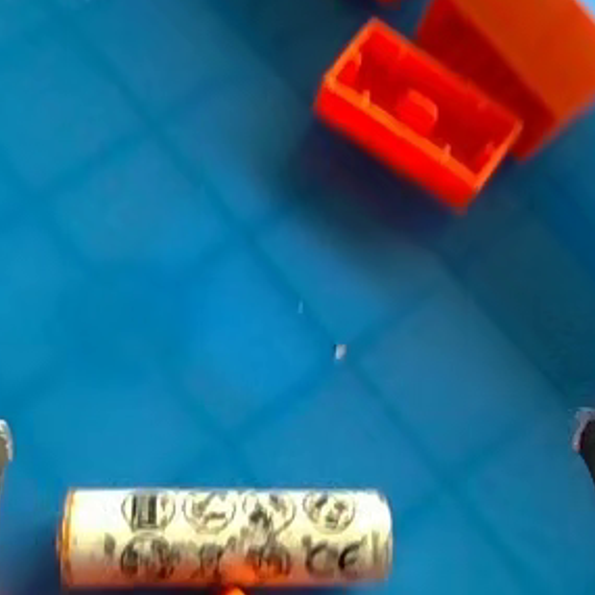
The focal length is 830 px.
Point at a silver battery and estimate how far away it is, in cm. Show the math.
Position in the image: (226, 539)
Endpoints: (59, 538), (393, 538)
Size in the image = 393 - 59 = 334 px
Physical size: about 4.7 cm
Distance from the camera = focal length * physical size / size in the image = 830 * 4.7 / 334 = 11.7 cm
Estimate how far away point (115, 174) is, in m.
0.142
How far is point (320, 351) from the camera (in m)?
0.137
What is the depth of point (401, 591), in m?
0.127
